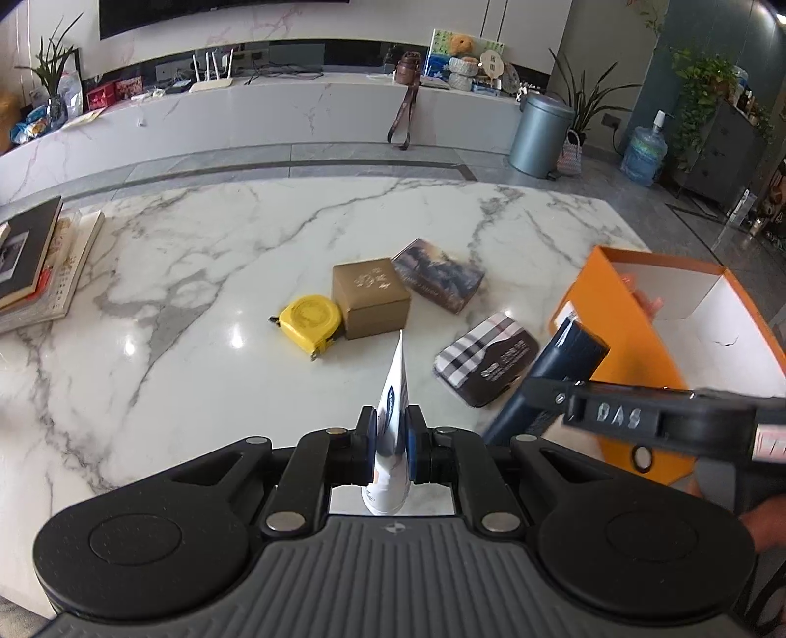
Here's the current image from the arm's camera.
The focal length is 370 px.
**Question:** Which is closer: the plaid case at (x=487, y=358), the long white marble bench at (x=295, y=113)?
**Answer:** plaid case

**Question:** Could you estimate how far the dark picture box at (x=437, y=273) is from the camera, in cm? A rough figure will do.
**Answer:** 38

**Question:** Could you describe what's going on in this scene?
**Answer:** A black gripper is held over a marble-patterned table with a few small objects on it, and a hand is partly visible at the right edge. Behind the table is a long, low marble-patterned counter with assorted items on it, and there are plants and a large water bottle in the background.

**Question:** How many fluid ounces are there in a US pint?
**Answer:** There are 16 US fluid ounces in a US pint.

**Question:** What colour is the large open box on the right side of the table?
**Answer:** The open box is orange on the outside and white on the inside.

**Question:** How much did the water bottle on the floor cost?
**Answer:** I can't tell what the water bottle cost from a photo.

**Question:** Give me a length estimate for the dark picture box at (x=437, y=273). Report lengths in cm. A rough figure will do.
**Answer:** 9

